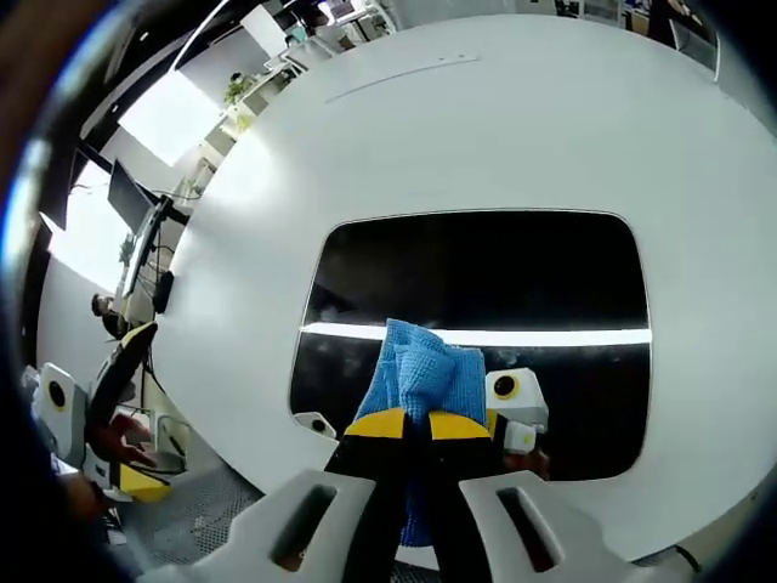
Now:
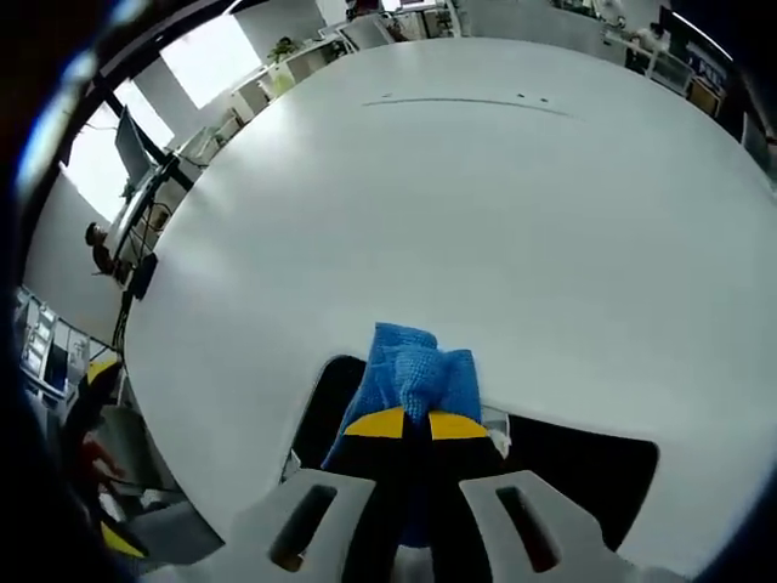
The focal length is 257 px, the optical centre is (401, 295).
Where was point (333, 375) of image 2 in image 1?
[336, 240]
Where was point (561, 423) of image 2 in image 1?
[517, 210]
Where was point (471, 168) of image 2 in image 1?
[410, 107]
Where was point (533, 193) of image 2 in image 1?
[455, 105]
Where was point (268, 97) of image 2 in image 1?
[234, 138]
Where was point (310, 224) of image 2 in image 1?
[304, 174]
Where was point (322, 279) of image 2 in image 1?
[320, 196]
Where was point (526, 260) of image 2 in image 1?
[456, 136]
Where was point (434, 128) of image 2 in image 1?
[380, 95]
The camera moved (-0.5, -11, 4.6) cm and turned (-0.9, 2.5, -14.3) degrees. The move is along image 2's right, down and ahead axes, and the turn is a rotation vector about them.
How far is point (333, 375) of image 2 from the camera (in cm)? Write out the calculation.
Same point in image 1: (336, 240)
Lens distortion: small
With the camera's turn undone = (336, 240) rotated by (0.9, -2.5, 14.3) degrees = (340, 219)
Shift in y = 219 - 375 = -156 px
Pixels from centre = 219 - 295 = -76 px
Depth = (focal length * move down - pixels from centre * move ahead) / shift = (257 * (-11) - (-76) * 4.6) / (-156) = (-2827 - (-349.6)) / (-156) = -2477.4 / (-156) = 15.9 cm
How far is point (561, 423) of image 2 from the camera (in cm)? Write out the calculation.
Same point in image 1: (517, 210)
Lens distortion: too large to triangulate
Depth ~ 10.9 cm
